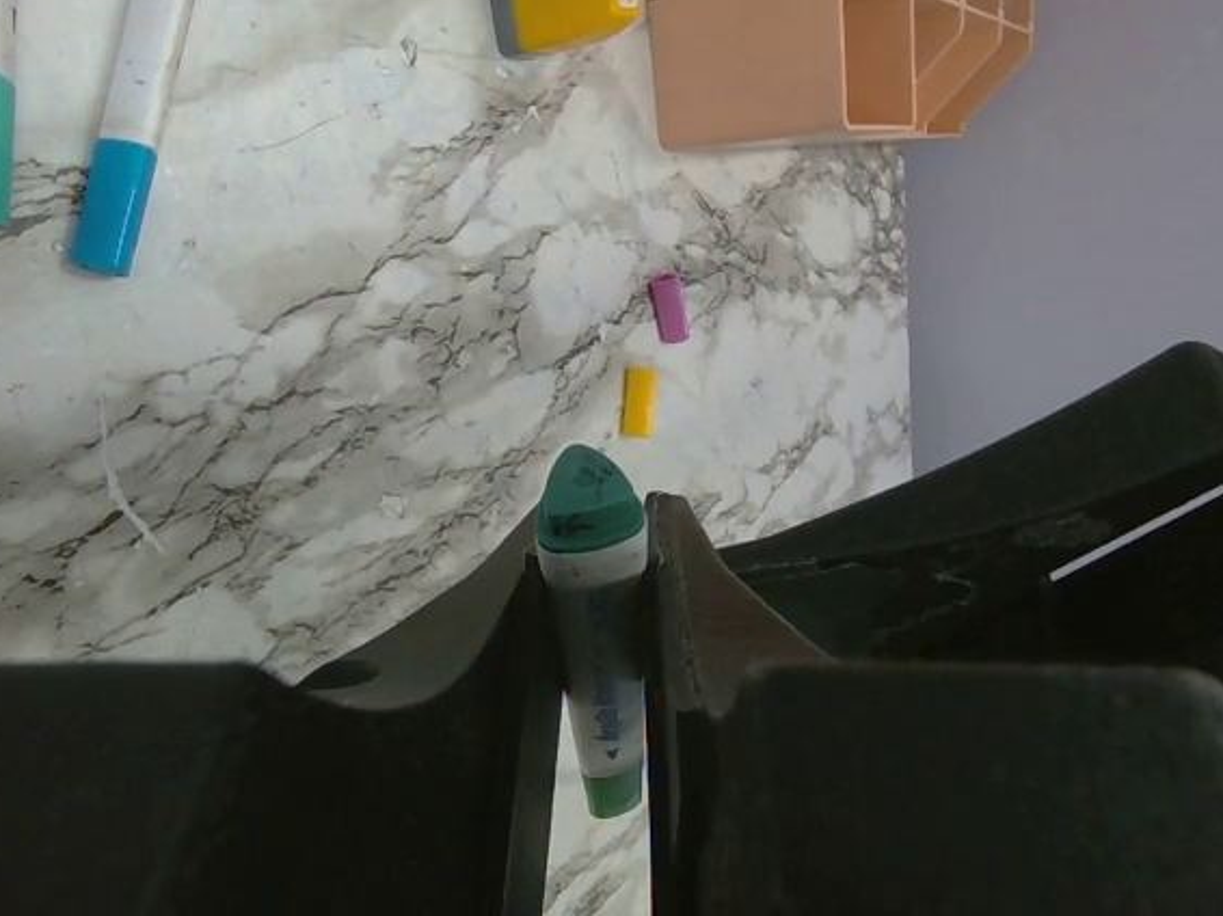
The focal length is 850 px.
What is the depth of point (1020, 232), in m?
0.63
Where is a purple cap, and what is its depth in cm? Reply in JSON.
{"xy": [668, 290], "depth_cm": 38.0}
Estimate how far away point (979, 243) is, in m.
0.65
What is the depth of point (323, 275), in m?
0.25
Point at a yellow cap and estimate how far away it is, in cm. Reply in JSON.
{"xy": [644, 381], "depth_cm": 37.0}
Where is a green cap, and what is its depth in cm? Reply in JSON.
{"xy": [590, 510], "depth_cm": 10.8}
